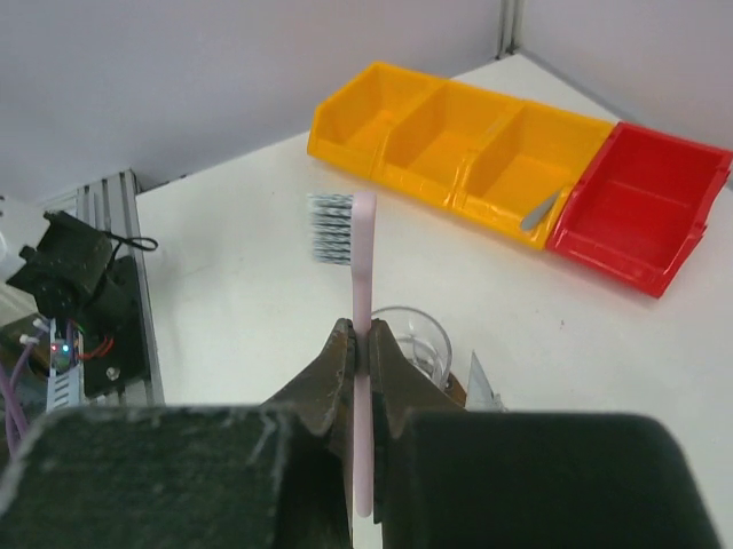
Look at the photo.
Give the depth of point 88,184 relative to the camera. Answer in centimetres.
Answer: Somewhere near 72.3 cm.
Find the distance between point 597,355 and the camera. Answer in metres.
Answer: Approximately 0.433 m.
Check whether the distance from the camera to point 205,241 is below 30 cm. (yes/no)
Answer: no
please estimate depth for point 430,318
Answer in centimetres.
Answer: It's about 35.0 cm away.
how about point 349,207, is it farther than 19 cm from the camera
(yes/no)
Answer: no
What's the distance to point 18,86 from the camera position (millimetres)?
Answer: Around 594 mm.
